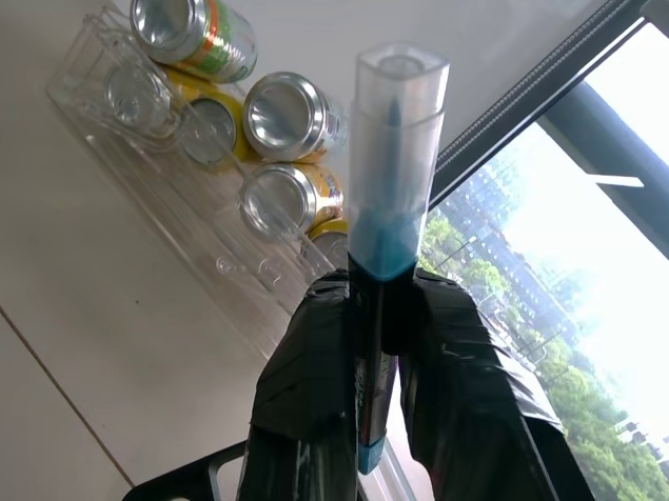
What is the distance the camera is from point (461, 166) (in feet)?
2.321

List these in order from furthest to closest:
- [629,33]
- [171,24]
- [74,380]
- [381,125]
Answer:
[629,33] > [171,24] > [74,380] > [381,125]

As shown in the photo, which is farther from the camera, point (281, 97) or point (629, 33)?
point (629, 33)

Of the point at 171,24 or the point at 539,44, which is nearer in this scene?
the point at 171,24

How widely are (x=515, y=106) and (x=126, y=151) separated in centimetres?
60.2

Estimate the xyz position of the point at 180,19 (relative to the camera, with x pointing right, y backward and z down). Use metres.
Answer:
(-0.109, -0.288, -0.164)

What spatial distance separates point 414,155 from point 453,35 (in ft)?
2.136

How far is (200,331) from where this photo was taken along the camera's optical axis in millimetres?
263

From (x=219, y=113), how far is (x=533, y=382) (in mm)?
301

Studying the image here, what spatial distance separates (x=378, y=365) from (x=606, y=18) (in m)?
0.777

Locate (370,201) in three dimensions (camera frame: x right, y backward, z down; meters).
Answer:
(0.006, -0.071, -0.008)

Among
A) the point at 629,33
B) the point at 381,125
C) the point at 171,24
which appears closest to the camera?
the point at 381,125

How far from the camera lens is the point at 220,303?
296mm

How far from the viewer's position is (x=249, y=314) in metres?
0.312

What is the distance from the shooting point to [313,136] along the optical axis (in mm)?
311

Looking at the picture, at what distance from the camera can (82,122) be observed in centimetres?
31.6

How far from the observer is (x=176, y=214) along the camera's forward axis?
12.61 inches

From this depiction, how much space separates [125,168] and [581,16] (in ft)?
2.298

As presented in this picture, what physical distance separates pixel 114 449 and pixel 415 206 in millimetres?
171

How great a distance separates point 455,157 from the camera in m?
0.711

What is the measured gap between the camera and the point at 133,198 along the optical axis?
1.025 feet

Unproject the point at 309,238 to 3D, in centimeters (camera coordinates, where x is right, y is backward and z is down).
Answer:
(-1.9, -31.6, -0.9)

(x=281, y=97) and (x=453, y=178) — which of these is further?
(x=453, y=178)
